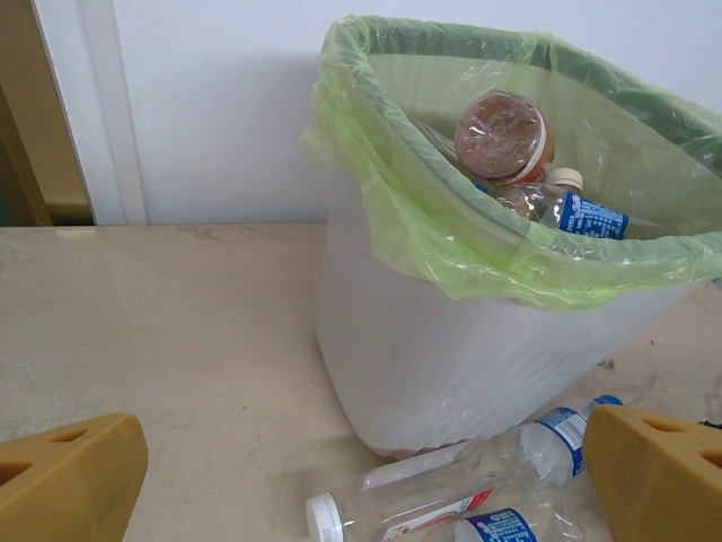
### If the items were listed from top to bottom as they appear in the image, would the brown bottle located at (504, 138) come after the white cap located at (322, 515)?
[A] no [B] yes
[A]

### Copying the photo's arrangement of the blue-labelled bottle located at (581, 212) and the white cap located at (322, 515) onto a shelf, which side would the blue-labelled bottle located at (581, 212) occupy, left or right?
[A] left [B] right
[B]

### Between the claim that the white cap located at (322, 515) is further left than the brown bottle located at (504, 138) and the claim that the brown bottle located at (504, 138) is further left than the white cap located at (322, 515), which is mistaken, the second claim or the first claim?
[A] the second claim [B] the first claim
[A]

